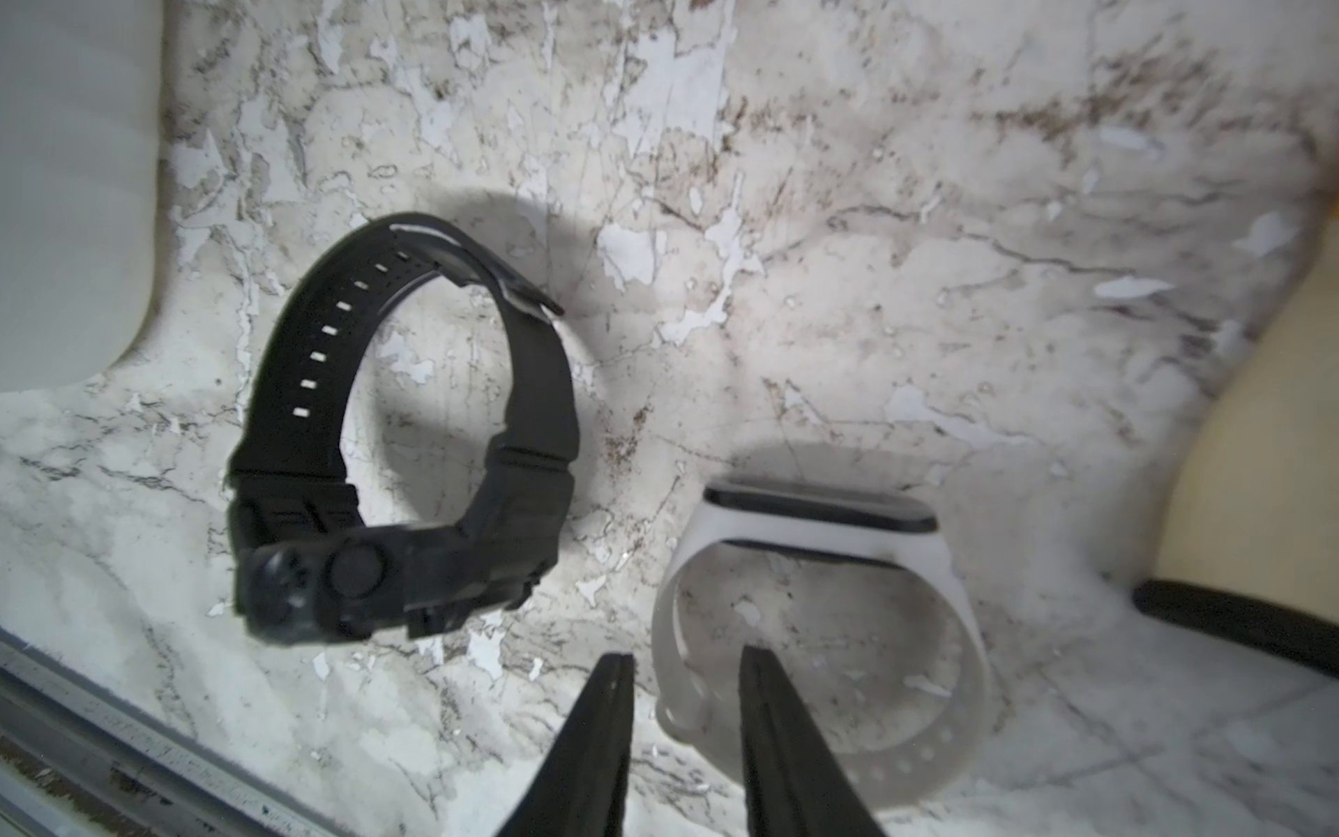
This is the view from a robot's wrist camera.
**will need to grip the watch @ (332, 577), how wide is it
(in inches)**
3.0 inches

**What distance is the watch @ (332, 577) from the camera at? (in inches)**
3.0 inches

